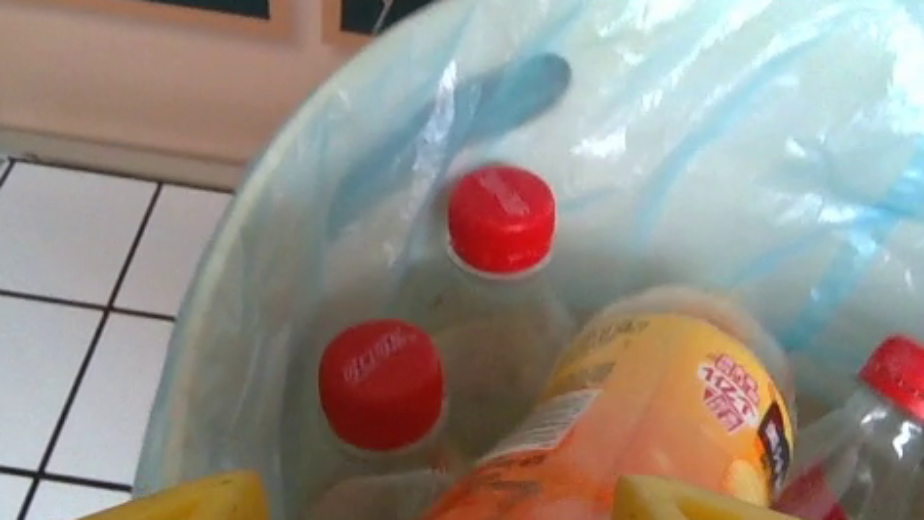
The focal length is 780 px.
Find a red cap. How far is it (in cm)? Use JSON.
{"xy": [503, 210], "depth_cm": 20.8}
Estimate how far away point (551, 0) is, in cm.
19.6
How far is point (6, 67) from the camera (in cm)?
50.5
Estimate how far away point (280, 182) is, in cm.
14.7
